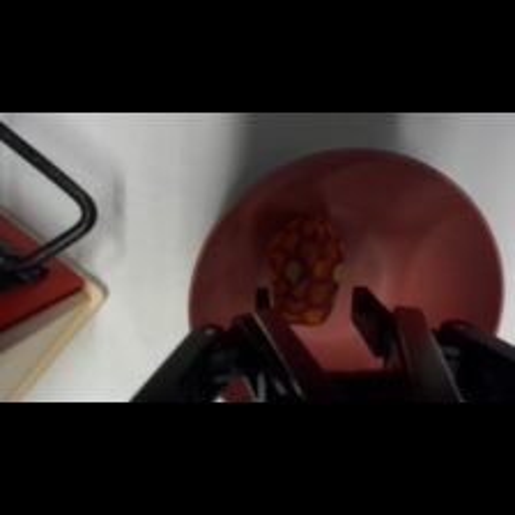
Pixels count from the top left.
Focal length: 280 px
How wide is the red ball at (306, 267) from the gripper's point of view in cm?
3.9 cm
The red ball at (306, 267) — how long is it in cm?
6.2 cm
which is deeper the pink bowl at (414, 219) or the red ball at (306, 267)
The pink bowl
I'm wondering how far the pink bowl at (414, 219) is from the red ball at (306, 267). Give it in cm.
8.5 cm
